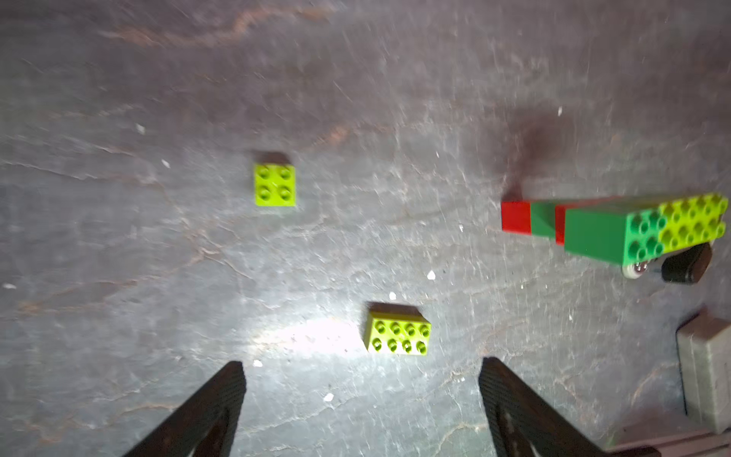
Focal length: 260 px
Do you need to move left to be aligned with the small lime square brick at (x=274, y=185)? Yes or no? Yes.
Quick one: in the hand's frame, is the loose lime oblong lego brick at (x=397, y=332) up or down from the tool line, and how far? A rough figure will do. Down by 0.11 m.
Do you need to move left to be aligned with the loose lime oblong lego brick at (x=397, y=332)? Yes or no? No.
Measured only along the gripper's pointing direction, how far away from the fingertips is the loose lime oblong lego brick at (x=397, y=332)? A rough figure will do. ~0.12 m.
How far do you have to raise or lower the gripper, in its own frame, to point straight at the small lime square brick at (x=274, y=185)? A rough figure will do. Up by 0.02 m.
